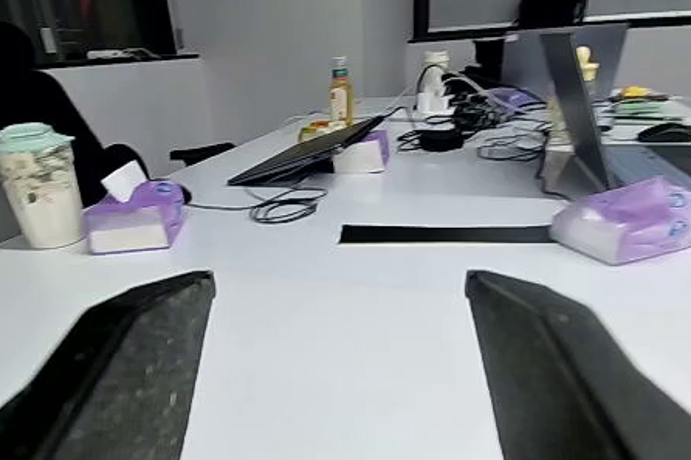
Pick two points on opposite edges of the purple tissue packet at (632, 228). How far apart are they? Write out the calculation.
Physical size ≈ 8.0 cm
Edges: (622, 187), (640, 259)
Apparent size = √((640 − 622)² + (259 − 187)²) = 74 px
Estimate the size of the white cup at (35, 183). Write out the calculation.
Physical size ≈ 15.9 cm
Edges: (27, 124), (45, 248)
Apparent size = √((45 − 27)² + (248 − 124)²) = 125 px
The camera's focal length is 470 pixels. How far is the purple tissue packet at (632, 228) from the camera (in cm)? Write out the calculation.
Distance from the camera = focal length × physical size ÷ apparent size = 470 × 8.0 ÷ 74 = 50.8 cm
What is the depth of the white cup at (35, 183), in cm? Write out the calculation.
Distance from the camera = focal length × physical size ÷ apparent size = 470 × 15.9 ÷ 125 = 59.8 cm
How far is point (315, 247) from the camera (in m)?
0.587
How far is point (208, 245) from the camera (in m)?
0.610
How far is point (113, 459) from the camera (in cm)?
6.3
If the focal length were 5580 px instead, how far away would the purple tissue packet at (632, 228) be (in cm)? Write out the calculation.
Distance from the camera = focal length × physical size ÷ apparent size = 5580 × 8.0 ÷ 74 = 603.2 cm
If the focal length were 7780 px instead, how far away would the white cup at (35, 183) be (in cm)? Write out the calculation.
Distance from the camera = focal length × physical size ÷ apparent size = 7780 × 15.9 ÷ 125 = 989.6 cm
